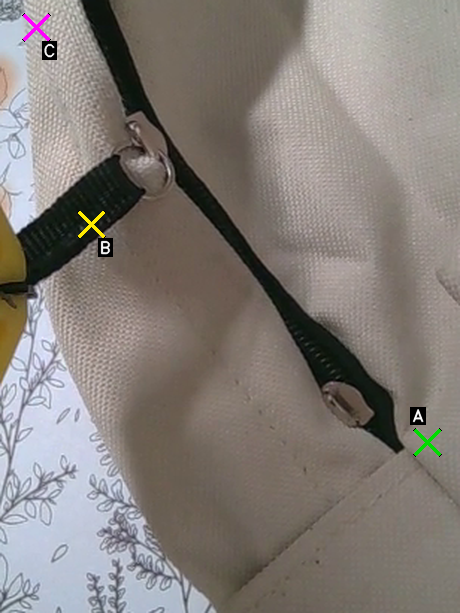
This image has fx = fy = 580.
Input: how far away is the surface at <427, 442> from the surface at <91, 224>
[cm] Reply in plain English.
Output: Roughly 7.3 centimetres in a straight line.
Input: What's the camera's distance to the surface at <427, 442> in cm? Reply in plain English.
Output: That's 11.1 centimetres.
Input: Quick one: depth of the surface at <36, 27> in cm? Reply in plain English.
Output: Roughly 10.1 centimetres.
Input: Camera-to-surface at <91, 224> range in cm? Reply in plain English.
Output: The camera is 9.7 centimetres from the surface at <91, 224>.
